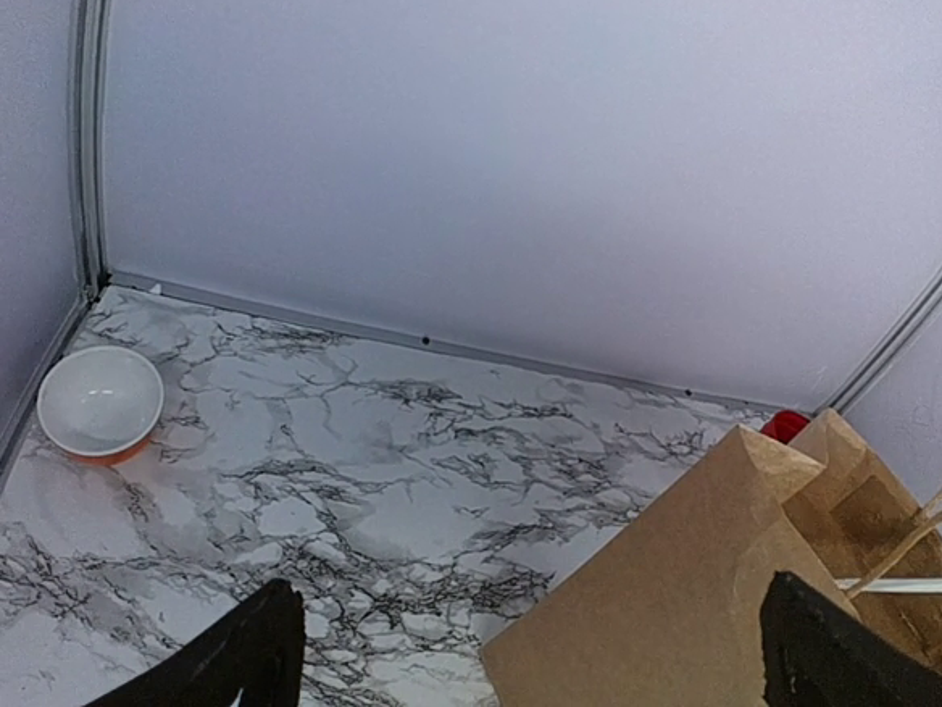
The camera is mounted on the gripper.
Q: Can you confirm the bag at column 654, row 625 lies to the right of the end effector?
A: yes
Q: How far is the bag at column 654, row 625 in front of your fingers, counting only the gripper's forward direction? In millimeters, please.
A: 102
